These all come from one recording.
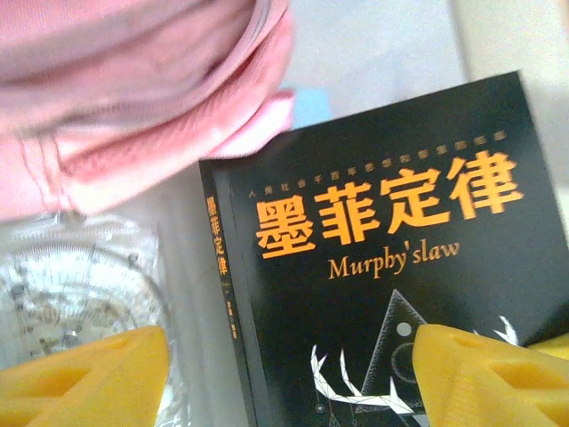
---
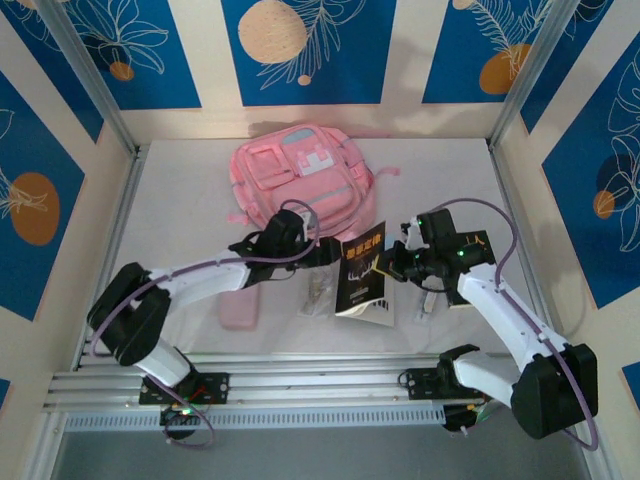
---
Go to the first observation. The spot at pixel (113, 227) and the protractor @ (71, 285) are 32 mm apart.
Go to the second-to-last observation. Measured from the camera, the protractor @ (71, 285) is 157 mm away.
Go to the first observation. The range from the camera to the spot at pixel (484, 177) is 154 mm.
